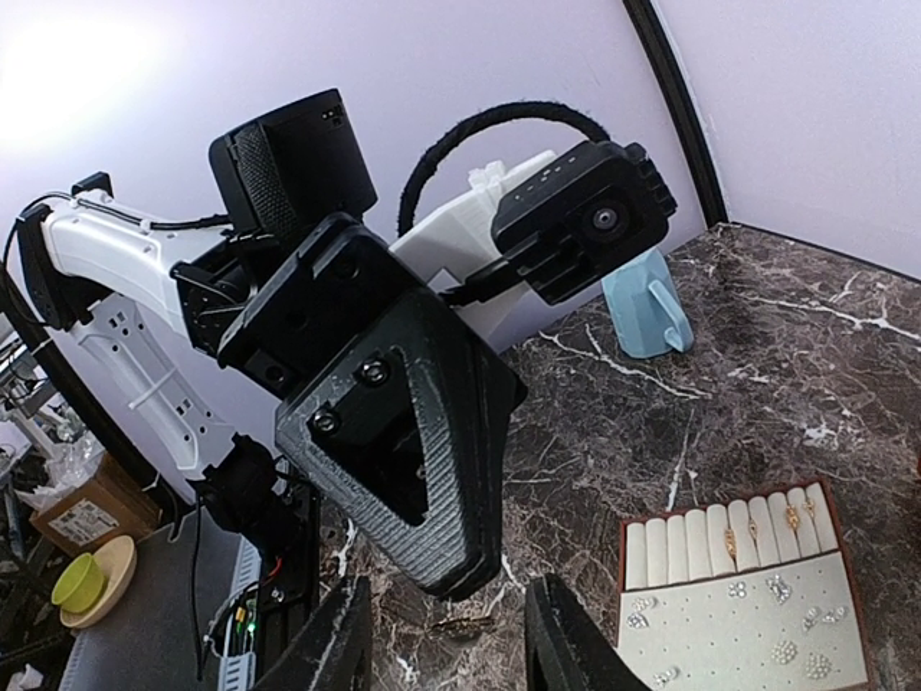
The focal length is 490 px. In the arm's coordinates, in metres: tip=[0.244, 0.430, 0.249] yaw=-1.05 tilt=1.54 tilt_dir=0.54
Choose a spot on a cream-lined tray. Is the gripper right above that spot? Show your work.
Cream-lined tray: pixel (737, 590)
Going straight down, the gripper lands at: (448, 597)
Offset right in the picture ≈ 0.092 m
Offset up in the picture ≈ 0.087 m
Picture right, in the arm's axes = (cos(yaw), sin(yaw)) = (cos(-1.05), sin(-1.05)) = (0.498, -0.867)
Picture up, in the arm's axes = (-sin(yaw), cos(yaw)) = (0.867, 0.498)
Move = offset right × picture right + offset up × picture up = 0.092 × (0.498, -0.867) + 0.087 × (0.867, 0.498) = (0.121, -0.036) m
Target = tip + move = (0.244, 0.430) + (0.121, -0.036) = (0.365, 0.394) m
Distance to move = √(0.121² + (-0.036)²) = 0.126 m
Lined up (within 0.02 m)? 0.126 ≥ 0.02, so no
